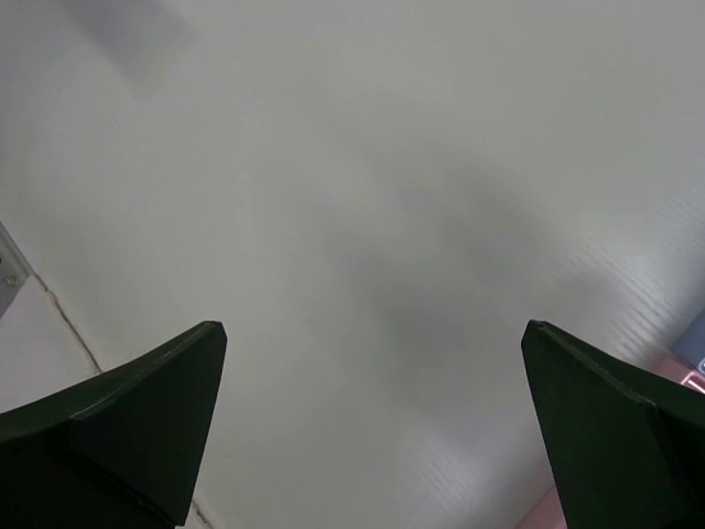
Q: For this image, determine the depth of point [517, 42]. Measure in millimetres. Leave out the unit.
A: 322
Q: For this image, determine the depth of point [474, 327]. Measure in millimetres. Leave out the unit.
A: 323
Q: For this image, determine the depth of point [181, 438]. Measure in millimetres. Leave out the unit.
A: 118
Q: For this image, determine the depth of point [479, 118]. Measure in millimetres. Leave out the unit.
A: 329
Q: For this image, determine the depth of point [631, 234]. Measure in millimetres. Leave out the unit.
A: 287
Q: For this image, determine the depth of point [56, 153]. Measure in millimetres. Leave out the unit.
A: 501
